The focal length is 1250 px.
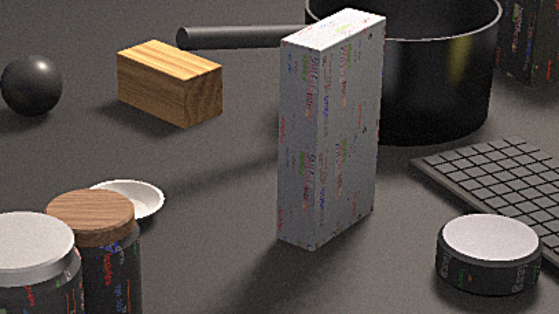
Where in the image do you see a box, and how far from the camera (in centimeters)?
[328,126], 104.7 centimeters

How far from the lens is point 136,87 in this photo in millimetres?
1338

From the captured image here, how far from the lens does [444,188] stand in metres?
1.176

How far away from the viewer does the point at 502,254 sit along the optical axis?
40.25 inches

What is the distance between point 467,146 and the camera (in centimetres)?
124.8

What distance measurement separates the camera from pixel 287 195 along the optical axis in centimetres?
108.0

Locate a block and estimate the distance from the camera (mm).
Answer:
(169, 84), 1297 mm

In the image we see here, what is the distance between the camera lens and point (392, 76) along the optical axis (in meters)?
1.241

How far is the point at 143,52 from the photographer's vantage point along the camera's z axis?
1.343m
